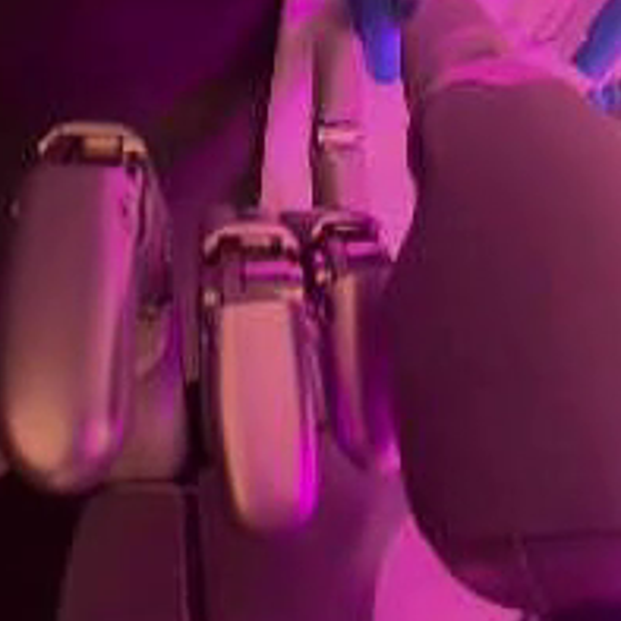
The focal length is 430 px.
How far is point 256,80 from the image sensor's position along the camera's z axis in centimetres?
13.1

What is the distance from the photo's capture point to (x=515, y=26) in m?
0.153

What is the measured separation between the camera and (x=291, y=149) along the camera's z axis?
0.548ft

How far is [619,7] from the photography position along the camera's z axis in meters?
0.132

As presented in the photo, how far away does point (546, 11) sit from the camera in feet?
0.448
